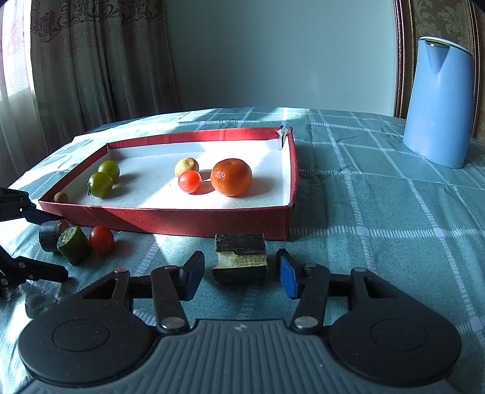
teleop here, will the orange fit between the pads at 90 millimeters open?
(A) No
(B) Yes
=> (B) Yes
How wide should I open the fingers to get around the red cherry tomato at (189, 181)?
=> 26 millimeters
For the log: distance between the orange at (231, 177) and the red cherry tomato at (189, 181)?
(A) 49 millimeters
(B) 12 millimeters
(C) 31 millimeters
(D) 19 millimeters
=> (A) 49 millimeters
